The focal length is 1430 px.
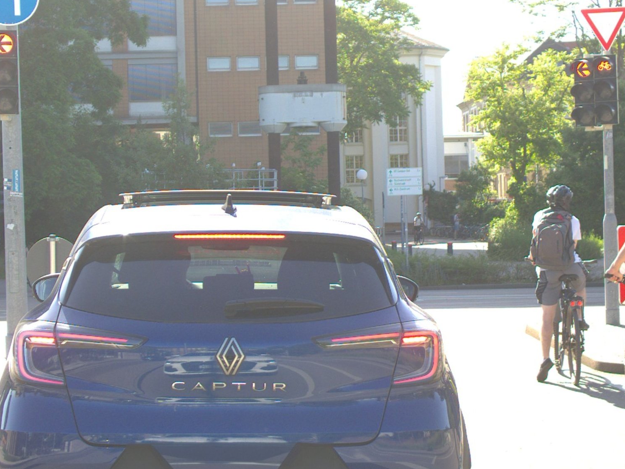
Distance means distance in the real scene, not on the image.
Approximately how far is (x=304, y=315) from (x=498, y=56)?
246 ft

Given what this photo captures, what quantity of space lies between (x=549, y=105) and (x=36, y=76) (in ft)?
106

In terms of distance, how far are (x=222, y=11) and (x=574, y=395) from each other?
227ft

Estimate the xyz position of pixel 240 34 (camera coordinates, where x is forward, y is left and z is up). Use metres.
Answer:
(79.38, 3.98, 11.02)

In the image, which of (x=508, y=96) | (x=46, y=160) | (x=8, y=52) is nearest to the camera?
(x=8, y=52)

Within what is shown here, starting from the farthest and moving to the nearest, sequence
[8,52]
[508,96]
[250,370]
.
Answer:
[508,96] → [8,52] → [250,370]

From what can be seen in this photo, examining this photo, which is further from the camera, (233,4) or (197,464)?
(233,4)

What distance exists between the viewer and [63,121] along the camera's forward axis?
5240 centimetres

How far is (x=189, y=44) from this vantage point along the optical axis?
79500 mm

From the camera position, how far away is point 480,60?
78.5m

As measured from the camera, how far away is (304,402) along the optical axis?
191 inches

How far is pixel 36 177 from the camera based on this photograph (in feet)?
173

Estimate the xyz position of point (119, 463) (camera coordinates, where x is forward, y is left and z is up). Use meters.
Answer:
(4.84, 0.65, -0.77)

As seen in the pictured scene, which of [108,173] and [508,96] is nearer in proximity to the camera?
[108,173]

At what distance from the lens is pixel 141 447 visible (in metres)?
4.81

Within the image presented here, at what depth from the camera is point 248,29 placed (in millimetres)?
79398

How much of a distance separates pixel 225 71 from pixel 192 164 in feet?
128

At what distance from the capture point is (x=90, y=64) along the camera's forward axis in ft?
178

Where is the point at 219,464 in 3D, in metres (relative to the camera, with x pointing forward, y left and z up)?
(4.87, 0.32, -0.78)

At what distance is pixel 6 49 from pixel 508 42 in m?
35.6

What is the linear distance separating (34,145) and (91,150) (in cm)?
1072

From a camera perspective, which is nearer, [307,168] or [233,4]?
[307,168]

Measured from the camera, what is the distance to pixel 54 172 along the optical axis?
55.9 meters
